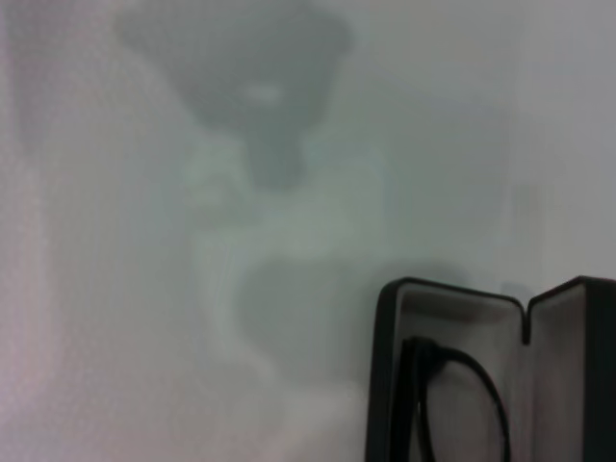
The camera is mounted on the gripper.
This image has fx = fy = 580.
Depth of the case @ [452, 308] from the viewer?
About 10.4 inches.
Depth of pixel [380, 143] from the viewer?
About 11.0 inches.
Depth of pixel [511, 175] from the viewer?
About 12.2 inches.
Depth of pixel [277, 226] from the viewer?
About 9.7 inches.
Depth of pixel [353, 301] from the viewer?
About 10.1 inches.
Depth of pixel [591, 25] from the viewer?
About 14.1 inches.
